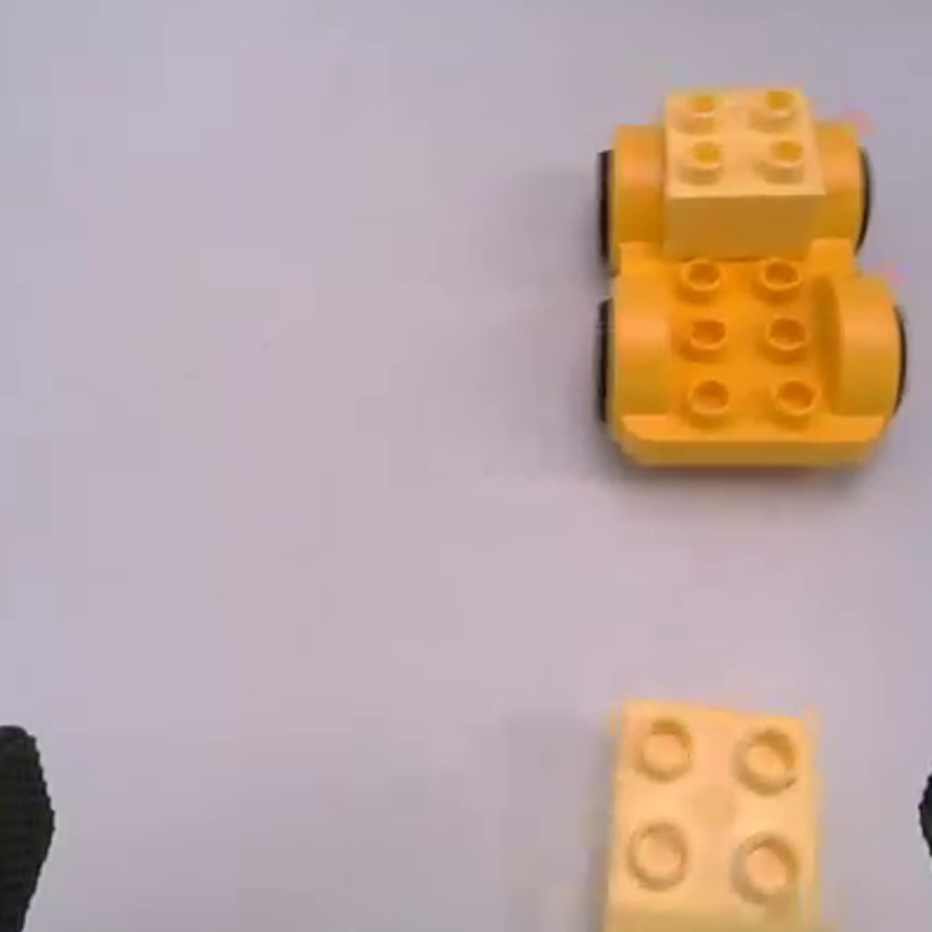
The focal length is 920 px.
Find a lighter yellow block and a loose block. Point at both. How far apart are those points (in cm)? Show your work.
Lighter yellow block: at (740, 179), depth ≈ 19.0 cm
Loose block: at (712, 843), depth ≈ 13.9 cm
Offset in the image plane ≈ 11.7 cm
Depth offset = 19.0 − 13.9 = 5.1 cm
Distance = √(offset in the image plane² + depth offset²) = √(11.7² + 5.1²) = 12.8 cm
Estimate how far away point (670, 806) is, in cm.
14.2
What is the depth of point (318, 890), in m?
0.162
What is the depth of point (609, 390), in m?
0.192
